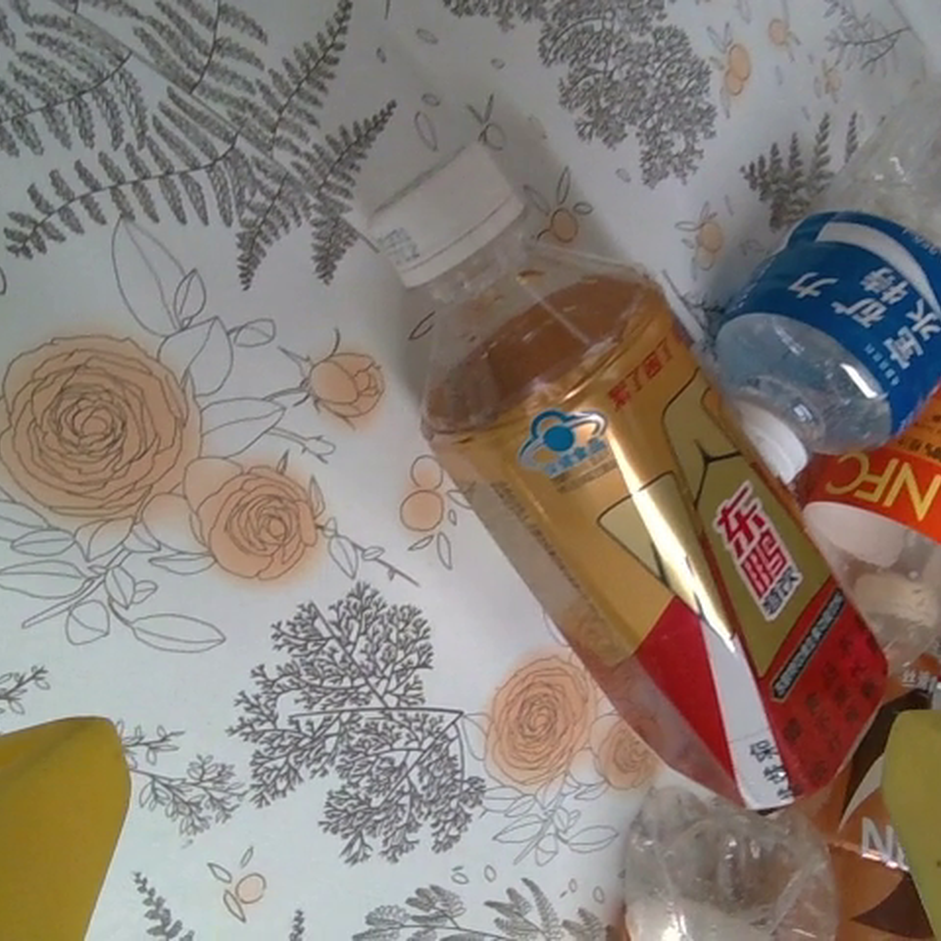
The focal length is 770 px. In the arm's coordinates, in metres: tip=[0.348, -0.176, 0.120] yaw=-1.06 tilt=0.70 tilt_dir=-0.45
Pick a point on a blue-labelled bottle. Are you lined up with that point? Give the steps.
Blue-labelled bottle: at (849, 324)
Going straight down, the gripper lands at: (249, 593)
Error right in the picture ≈ 0.152 m
Error up in the picture ≈ 0.064 m
Picture right, in the arm's axes = (cos(yaw), sin(yaw)) = (cos(-1.06), sin(-1.06)) = (0.489, -0.872)
Picture up, in the arm's axes = (-sin(yaw), cos(yaw)) = (0.872, 0.489)
Move = error right · picture right + error up · picture up = 0.152 · (0.489, -0.872) + 0.064 · (0.872, 0.489) = (0.130, -0.101) m
Target = tip + move = (0.348, -0.176) + (0.130, -0.101) = (0.478, -0.277) m
Distance to move = √(0.130² + (-0.101)²) = 0.165 m
Lined up (within 0.02 m)? 0.165 ≥ 0.02, so no
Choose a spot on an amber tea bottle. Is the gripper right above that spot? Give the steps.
Amber tea bottle: at (575, 420)
Going straight down, the gripper lands at: (249, 593)
Error right in the picture ≈ 0.048 m
Error up in the picture ≈ 0.040 m
Picture right, in the arm's axes = (cos(yaw), sin(yaw)) = (cos(-1.06), sin(-1.06)) = (0.489, -0.872)
Picture up, in the arm's axes = (-sin(yaw), cos(yaw)) = (0.872, 0.489)
Move = error right · picture right + error up · picture up = 0.048 · (0.489, -0.872) + 0.040 · (0.872, 0.489) = (0.058, -0.022) m
Target = tip + move = (0.348, -0.176) + (0.058, -0.022) = (0.406, -0.198) m
Distance to move = √(0.058² + (-0.022)²) = 0.062 m
Lined up (within 0.02 m)? 0.062 ≥ 0.02, so no
